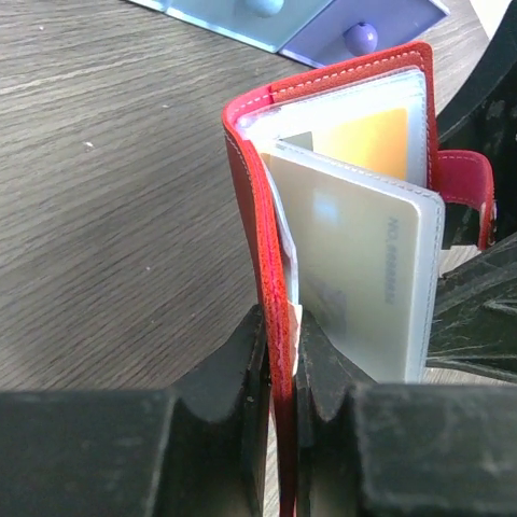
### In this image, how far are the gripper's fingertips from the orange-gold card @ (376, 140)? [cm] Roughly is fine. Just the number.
6

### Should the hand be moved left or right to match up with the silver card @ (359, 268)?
right

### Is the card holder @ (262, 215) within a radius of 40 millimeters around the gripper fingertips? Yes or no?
No.

